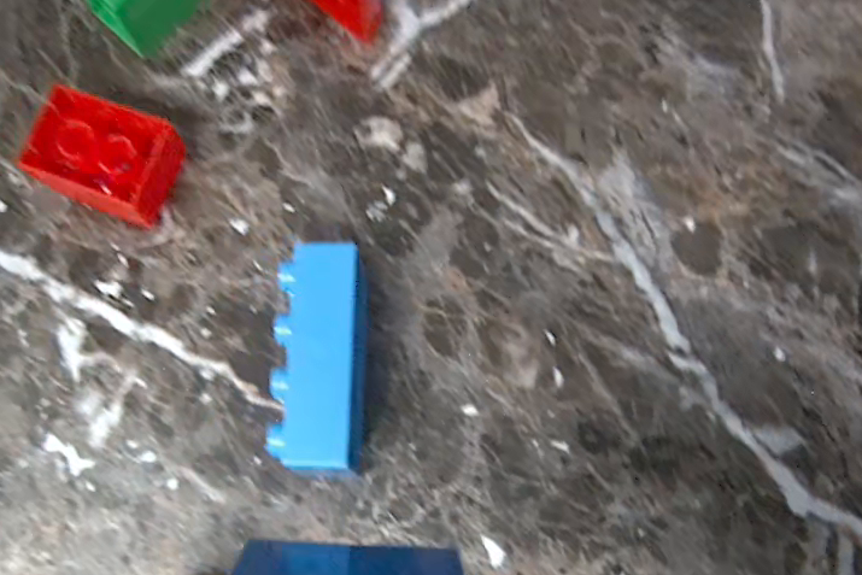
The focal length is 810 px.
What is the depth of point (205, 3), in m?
0.316
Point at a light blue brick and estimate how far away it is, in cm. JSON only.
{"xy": [321, 361], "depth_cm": 24.0}
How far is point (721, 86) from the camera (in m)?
0.276
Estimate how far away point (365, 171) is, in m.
0.288
